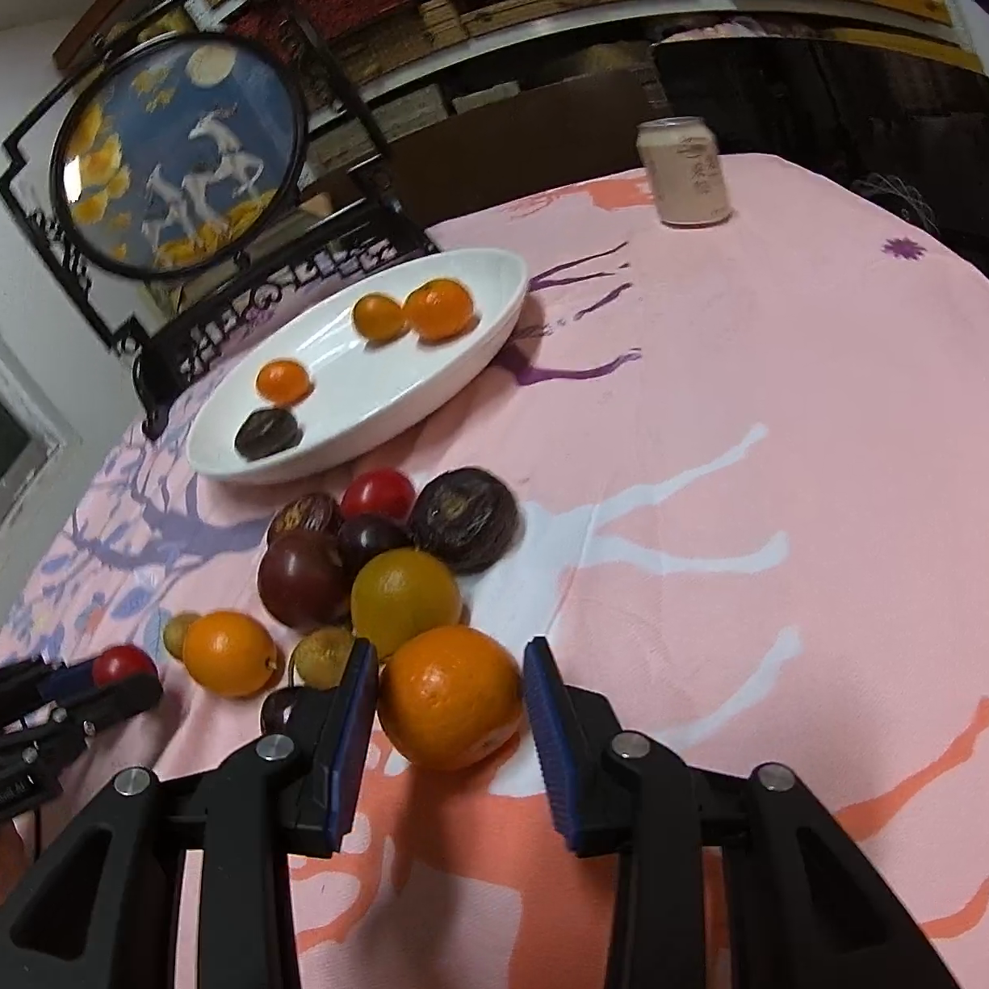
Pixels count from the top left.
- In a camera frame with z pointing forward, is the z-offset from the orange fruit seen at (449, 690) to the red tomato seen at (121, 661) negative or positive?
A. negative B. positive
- B. positive
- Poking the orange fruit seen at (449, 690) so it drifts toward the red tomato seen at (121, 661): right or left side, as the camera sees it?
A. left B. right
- B. right
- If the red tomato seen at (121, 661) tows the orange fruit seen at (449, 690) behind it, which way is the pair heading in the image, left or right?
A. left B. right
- A. left
